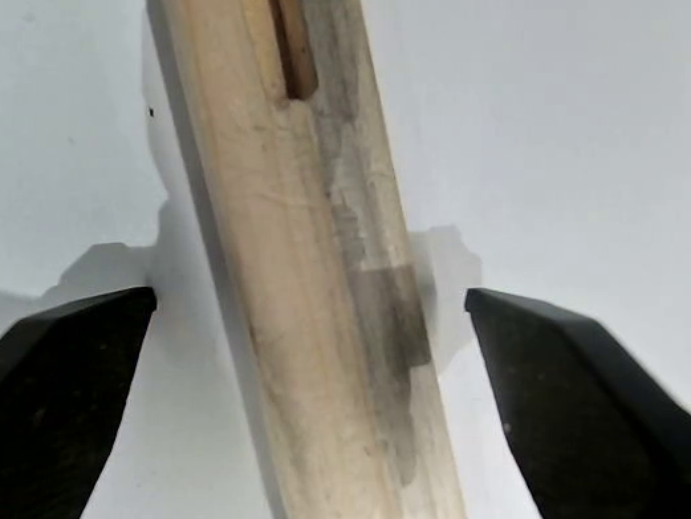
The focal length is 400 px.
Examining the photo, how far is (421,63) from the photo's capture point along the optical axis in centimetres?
10.6

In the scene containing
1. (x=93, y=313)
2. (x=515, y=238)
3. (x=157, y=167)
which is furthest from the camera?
(x=515, y=238)

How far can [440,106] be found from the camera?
107mm

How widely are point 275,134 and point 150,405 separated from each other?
0.07 metres

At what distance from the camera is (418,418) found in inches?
3.51

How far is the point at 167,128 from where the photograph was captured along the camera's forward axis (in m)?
0.09

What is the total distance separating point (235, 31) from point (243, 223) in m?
0.04

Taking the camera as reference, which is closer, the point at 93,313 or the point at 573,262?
the point at 93,313

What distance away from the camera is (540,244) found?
0.375 feet

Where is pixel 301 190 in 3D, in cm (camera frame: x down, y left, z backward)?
(-1.4, 0.9, -8.3)

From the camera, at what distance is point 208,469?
0.10 metres

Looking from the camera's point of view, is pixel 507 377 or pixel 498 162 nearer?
pixel 507 377

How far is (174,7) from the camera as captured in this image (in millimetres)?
79

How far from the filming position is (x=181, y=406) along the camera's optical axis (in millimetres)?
94

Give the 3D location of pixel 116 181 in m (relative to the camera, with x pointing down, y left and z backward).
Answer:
(-0.018, 0.052, -0.090)

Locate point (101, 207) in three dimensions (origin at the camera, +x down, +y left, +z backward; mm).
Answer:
(-12, 55, -89)

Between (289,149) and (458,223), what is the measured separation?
5.1cm

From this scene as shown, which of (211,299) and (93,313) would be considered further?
(211,299)

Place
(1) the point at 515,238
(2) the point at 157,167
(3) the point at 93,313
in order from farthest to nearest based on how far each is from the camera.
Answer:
1. (1) the point at 515,238
2. (2) the point at 157,167
3. (3) the point at 93,313

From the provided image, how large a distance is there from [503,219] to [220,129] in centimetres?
7.6

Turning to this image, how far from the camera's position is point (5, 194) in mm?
84

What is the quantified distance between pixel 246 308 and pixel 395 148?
0.183 ft

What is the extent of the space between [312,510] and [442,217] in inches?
3.01
